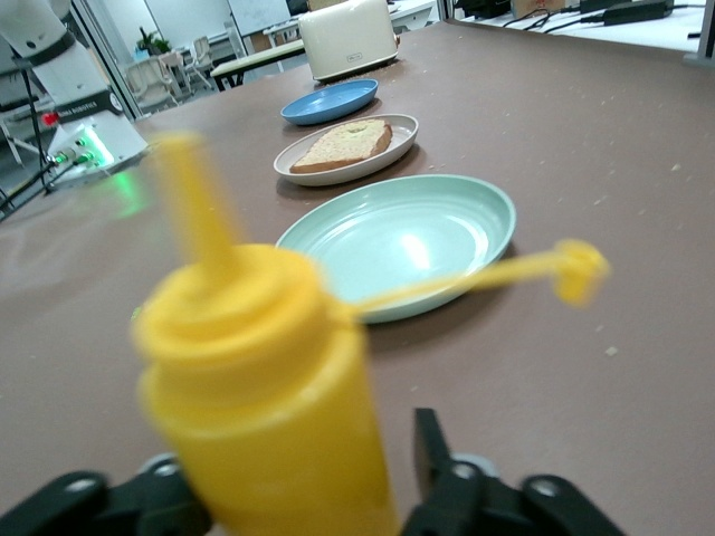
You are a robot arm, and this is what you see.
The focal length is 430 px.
Depth-wise, of the spot at pixel (406,220) and the spot at pixel (256,260), the nearer is the spot at pixel (256,260).
The camera sees the spot at pixel (160,376) at a depth of 7.7 centimeters.
Measured from the camera, the spot at pixel (430,415) is 14.5 centimeters away.
Compared with the spot at pixel (647,199), the spot at pixel (615,72) is farther from the lens by 27.1 centimeters.
The spot at pixel (615,72) and the spot at pixel (256,260) are 70.3 centimeters apart.
Looking through the camera, the spot at pixel (431,469) is about 12.0 centimeters away.
